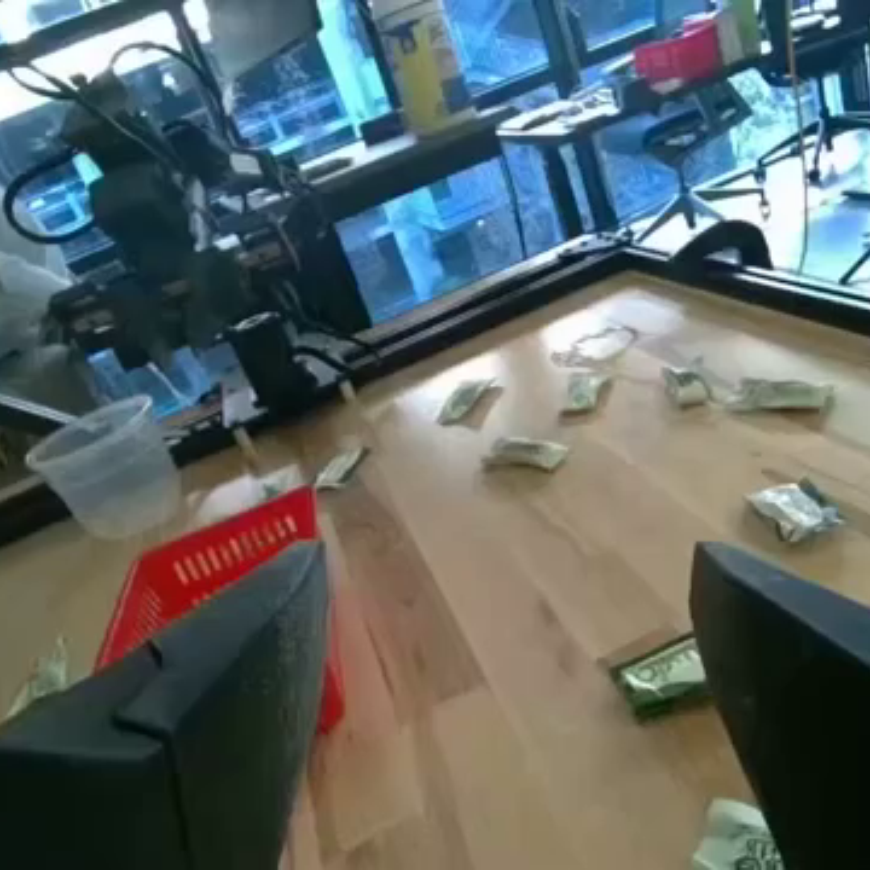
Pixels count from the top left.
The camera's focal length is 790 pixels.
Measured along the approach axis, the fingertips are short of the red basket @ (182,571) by 30 centimeters.
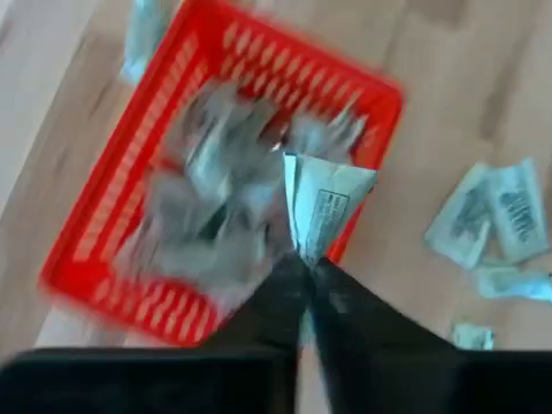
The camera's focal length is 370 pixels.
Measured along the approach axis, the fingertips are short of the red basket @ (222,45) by 11 centimeters.
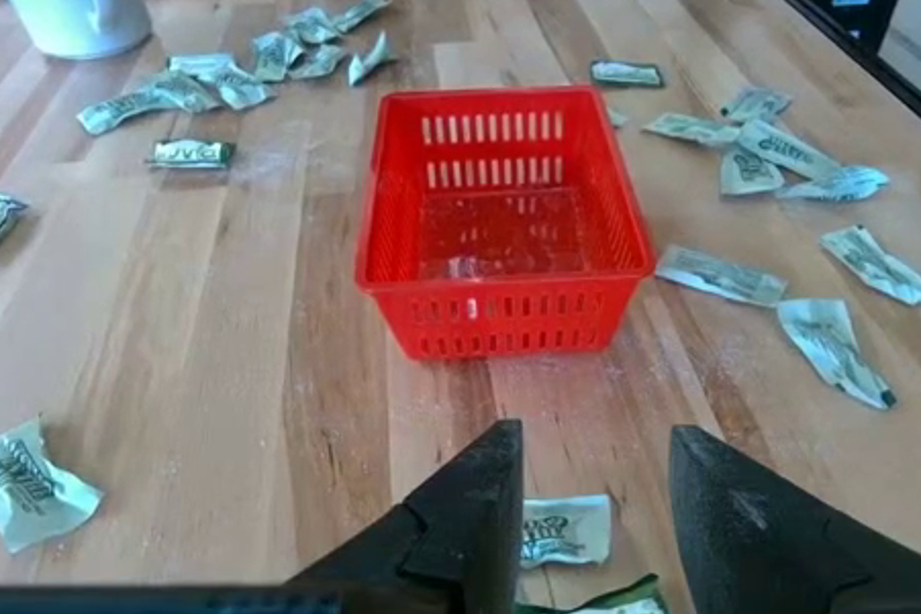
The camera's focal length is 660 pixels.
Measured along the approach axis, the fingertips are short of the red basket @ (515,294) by 15 centimeters.
